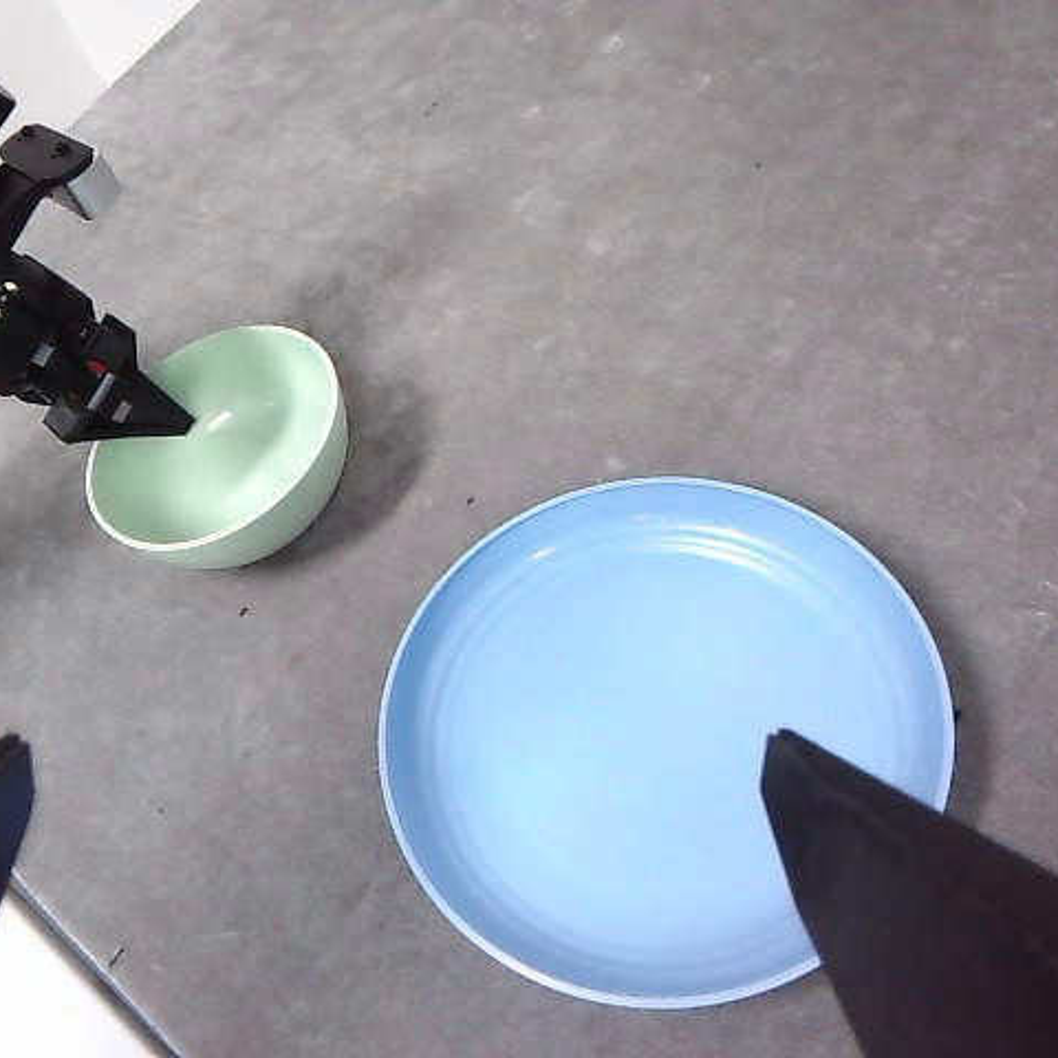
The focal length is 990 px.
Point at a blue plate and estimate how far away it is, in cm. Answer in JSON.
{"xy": [596, 673], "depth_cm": 39.1}
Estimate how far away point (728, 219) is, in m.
0.506
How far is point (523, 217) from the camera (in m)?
0.564
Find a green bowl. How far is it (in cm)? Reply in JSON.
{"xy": [219, 497], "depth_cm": 52.0}
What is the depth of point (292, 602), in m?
0.467
